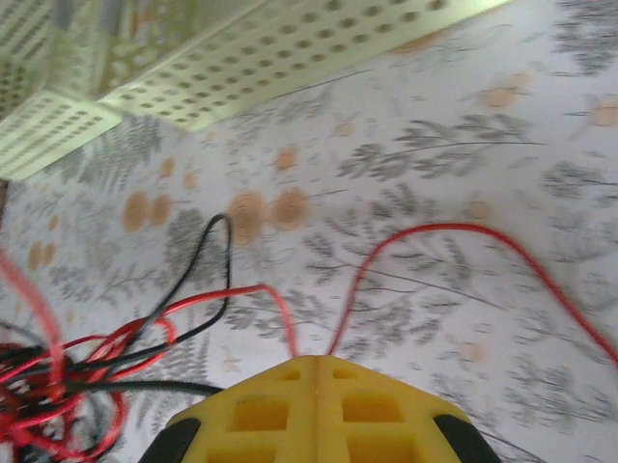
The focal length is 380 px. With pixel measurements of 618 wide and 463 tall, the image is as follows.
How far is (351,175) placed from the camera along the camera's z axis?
233mm

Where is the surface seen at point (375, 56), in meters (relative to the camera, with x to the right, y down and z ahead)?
(0.040, -0.110, 0.237)

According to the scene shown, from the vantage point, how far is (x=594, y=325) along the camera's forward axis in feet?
0.507

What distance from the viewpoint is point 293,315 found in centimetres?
23.8

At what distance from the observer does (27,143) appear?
0.426 metres

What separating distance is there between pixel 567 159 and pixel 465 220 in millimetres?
51

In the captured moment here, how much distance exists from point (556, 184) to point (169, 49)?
314 mm

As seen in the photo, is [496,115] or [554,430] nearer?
[554,430]

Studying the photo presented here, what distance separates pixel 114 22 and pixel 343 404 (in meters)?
0.332

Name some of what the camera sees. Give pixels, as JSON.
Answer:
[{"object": "red cable", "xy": [425, 229]}]

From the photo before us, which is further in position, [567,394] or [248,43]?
[248,43]

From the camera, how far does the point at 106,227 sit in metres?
0.385

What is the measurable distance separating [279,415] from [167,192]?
11.84 inches

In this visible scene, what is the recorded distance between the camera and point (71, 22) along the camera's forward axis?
35.9cm

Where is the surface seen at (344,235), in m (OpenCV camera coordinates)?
(0.020, 0.003, 0.228)

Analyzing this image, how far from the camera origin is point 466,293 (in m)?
0.184

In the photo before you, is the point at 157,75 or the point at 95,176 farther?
the point at 95,176

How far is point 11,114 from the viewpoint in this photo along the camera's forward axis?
1.198 ft
